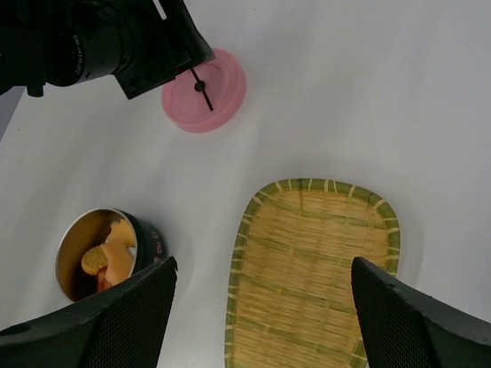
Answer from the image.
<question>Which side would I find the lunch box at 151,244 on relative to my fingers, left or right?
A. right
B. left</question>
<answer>B. left</answer>
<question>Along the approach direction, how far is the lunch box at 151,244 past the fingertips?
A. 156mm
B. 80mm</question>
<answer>A. 156mm</answer>
